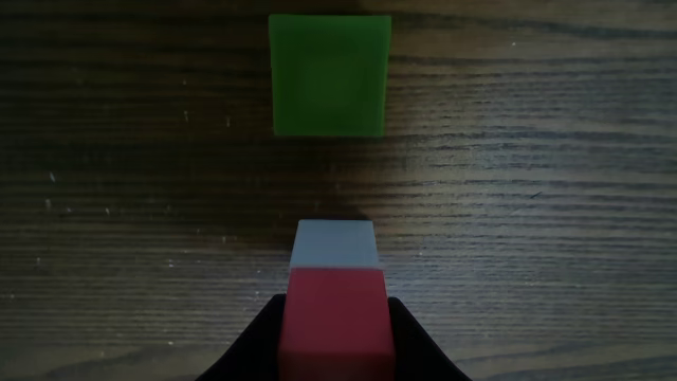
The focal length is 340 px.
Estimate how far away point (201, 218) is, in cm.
12.0
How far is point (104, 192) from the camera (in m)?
0.117
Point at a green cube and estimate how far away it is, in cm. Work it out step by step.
Location: (328, 48)
Endpoints: (272, 75), (387, 76)
Apparent span = sqrt((387 - 272)^2 + (76 - 75)^2) = 115 px
Real span ≈ 2.5 cm
Depth = focal length * real span / apparent span = 340 * 2.5 / 115 = 7.4 cm
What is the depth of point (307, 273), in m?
0.086
